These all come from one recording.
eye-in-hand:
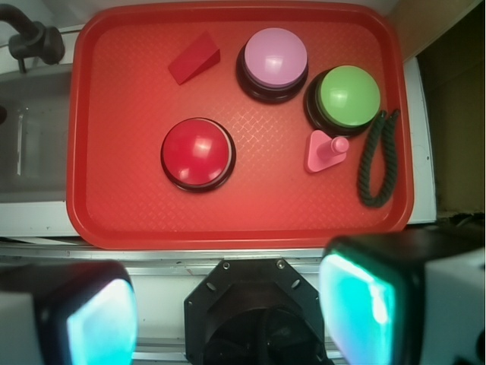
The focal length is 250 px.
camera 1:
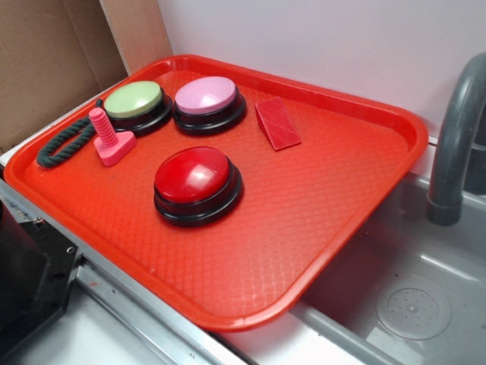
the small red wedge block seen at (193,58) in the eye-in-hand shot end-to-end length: 0.064 meters.
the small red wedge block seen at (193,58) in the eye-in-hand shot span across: 0.033 meters.
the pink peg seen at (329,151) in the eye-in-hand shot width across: 0.044 meters.
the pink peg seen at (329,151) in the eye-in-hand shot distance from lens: 0.275 meters.
